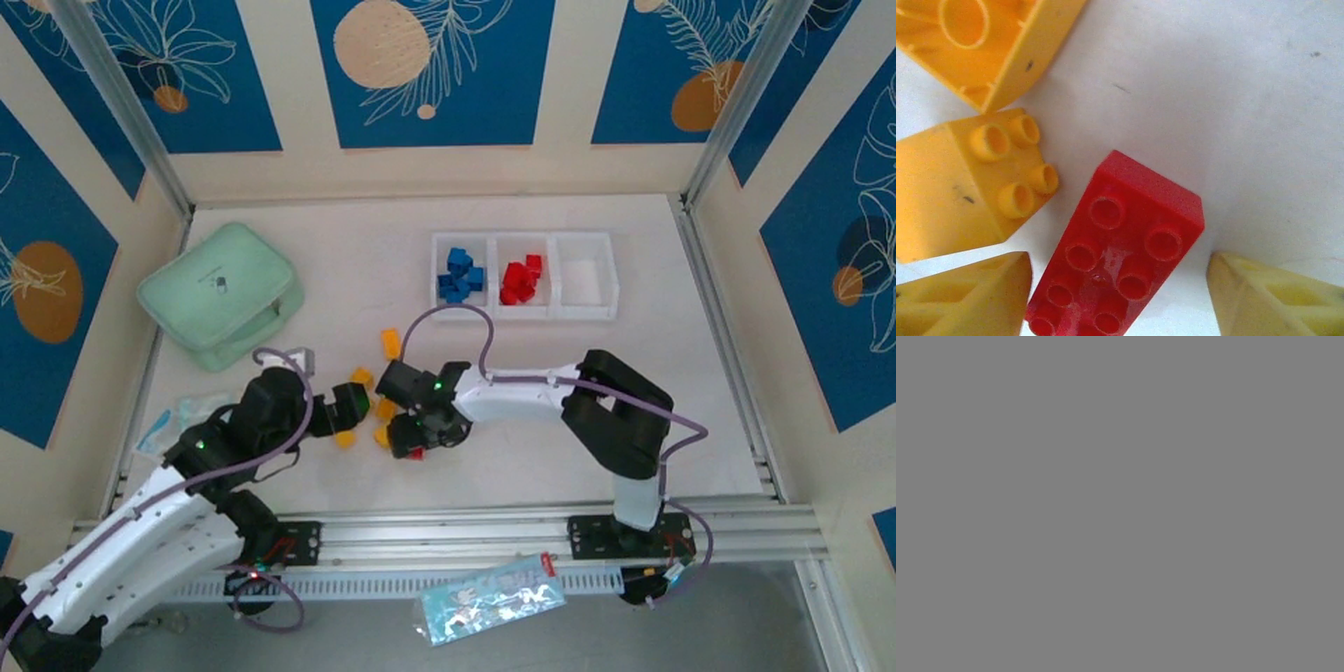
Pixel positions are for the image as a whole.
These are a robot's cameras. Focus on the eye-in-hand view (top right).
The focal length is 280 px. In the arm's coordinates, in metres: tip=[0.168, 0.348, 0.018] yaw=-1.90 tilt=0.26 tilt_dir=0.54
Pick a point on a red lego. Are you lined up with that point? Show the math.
Red lego: at (1120, 260)
Spot straight below the gripper: (1122, 266)
Error right in the picture ≈ 0.002 m
Error up in the picture ≈ 0.013 m
Picture right, in the arm's axes = (cos(yaw), sin(yaw)) = (cos(-1.90), sin(-1.90)) = (-0.323, -0.946)
Picture up, in the arm's axes = (-sin(yaw), cos(yaw)) = (0.946, -0.323)
Move = error right · picture right + error up · picture up = 0.002 · (-0.323, -0.946) + 0.013 · (0.946, -0.323) = (0.012, -0.006) m
New position = tip + move = (0.168, 0.348) + (0.012, -0.006) = (0.180, 0.342) m
Distance to move = √(0.012² + (-0.006)²) = 0.013 m
Lined up (within 0.02 m)? 0.013 < 0.02, so yes
